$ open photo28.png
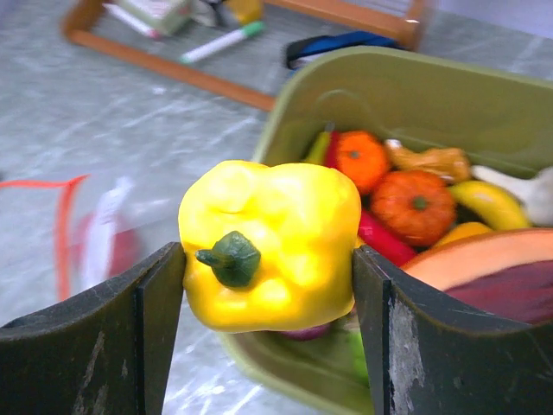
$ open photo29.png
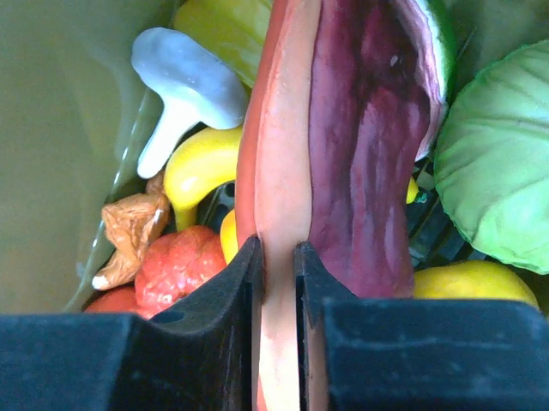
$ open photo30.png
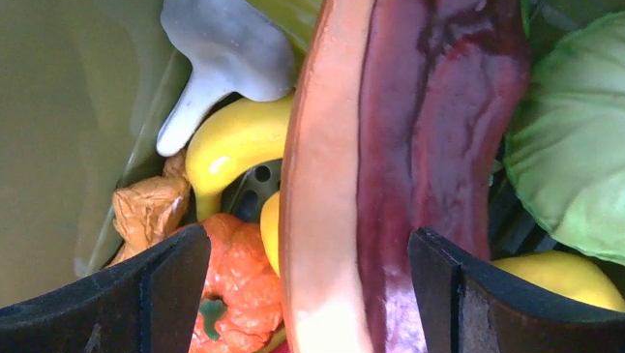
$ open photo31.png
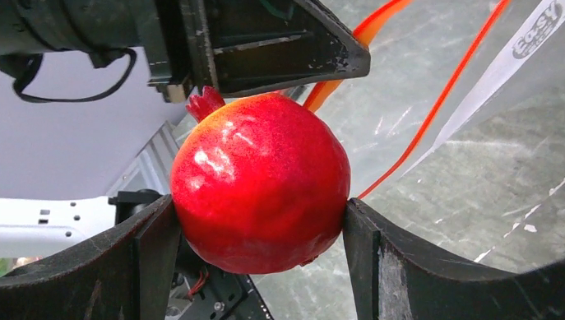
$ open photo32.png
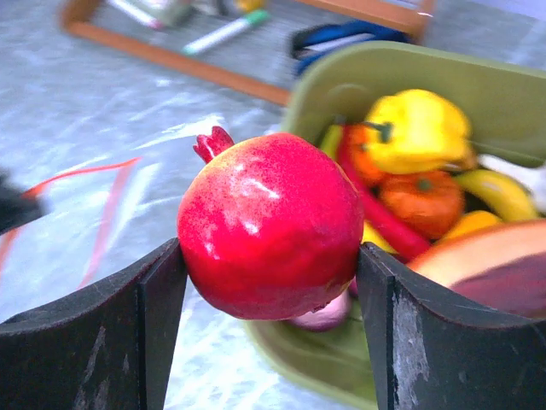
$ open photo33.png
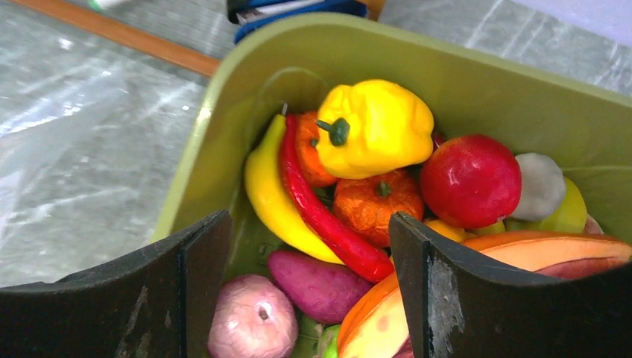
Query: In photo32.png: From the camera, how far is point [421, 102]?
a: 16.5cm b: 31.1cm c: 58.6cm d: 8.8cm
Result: b
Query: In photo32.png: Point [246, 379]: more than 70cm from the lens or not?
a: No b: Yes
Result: a
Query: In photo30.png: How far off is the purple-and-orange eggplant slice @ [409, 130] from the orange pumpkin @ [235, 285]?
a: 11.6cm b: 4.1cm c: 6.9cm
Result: a
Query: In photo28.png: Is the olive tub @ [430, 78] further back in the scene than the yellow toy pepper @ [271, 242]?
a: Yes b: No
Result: a
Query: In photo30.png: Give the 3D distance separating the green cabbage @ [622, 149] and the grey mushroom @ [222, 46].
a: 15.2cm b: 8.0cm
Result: a
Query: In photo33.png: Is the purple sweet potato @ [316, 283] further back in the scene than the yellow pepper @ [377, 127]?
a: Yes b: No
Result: a
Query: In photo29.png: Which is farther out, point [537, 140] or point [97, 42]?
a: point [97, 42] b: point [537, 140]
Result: a
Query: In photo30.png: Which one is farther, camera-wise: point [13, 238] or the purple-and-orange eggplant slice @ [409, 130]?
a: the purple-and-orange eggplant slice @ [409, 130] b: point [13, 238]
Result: b
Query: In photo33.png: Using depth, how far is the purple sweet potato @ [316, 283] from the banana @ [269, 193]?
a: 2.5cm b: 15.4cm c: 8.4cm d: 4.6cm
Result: c
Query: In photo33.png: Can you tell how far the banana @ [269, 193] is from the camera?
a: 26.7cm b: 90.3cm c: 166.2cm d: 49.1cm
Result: a
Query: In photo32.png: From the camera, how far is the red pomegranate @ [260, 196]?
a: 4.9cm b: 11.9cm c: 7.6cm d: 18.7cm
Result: b
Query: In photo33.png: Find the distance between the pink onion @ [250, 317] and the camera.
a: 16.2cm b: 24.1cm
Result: b
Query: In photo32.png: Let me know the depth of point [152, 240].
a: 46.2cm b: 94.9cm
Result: a
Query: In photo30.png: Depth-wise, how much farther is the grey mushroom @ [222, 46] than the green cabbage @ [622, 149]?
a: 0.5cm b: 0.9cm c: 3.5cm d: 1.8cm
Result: c
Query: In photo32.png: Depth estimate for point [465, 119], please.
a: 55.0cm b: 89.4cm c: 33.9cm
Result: c
